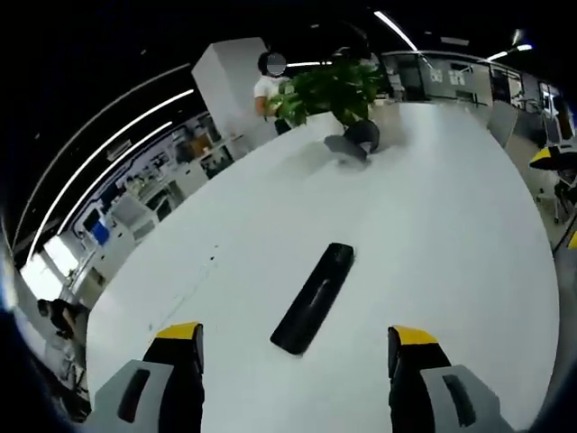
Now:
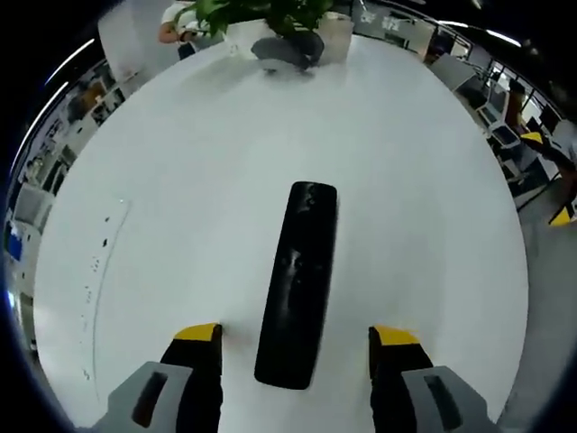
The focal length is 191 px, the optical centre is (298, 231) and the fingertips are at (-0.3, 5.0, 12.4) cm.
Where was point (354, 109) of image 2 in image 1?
[396, 190]
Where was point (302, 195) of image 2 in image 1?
[332, 250]
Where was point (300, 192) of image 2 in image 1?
[332, 248]
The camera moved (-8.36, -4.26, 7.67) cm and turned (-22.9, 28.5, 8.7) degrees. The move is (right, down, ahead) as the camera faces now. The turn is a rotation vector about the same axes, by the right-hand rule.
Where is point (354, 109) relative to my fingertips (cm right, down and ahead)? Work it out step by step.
In image 1: (396, 190)
Lens distortion: noticeable, but triangulation still works here
Without the rotation = (396, 190) rotated by (22.9, -28.5, -8.7) degrees = (287, 98)
Shift in x = 287 - 354 = -67 px
Pixels from centre = 287 - 298 = -11 px
Depth = (focal length * move right - pixels from centre * move ahead) / shift = (191 * (-8.36) - (-11) * 7.67) / (-67) = (-1596.76 - (-84.37)) / (-67) = -1512.39 / (-67) = 22.6 cm
Right of the camera ~ 8.1 cm
Down from the camera ~ -17.6 cm
Offset = (right, down, depth) - fingertips = (8.1, -17.6, 22.6) - (-0.3, 5.0, 12.4) = (8.4, -22.6, 10.2) cm
Would closing now pinch that exact spot? no
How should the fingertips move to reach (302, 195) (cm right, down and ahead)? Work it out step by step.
In image 1: (332, 250)
Lens distortion: small
Without the rotation = (332, 250) rotated by (22.9, -28.5, -8.7) degrees = (229, 172)
Shift in x = 229 - 302 = -73 px
Pixels from centre = 229 - 298 = -69 px
Depth = (focal length * move right - pixels from centre * move ahead) / shift = (191 * (-8.36) - (-69) * 7.67) / (-73) = (-1596.76 - (-529.23)) / (-73) = -1067.53 / (-73) = 14.6 cm
Right of the camera = (x - centre x) * depth / focal length = (302 - 298) * 14.6 / 191 = 0.3 cm
Down from the camera = (y - centre y) * depth / focal length = (195 - 231) * 14.6 / 191 = -2.8 cm
Offset = (right, down, depth) - fingertips = (0.3, -2.8, 14.6) - (-0.3, 5.0, 12.4) = (0.6, -7.8, 2.2) cm
Would closing now pinch that exact spot? no
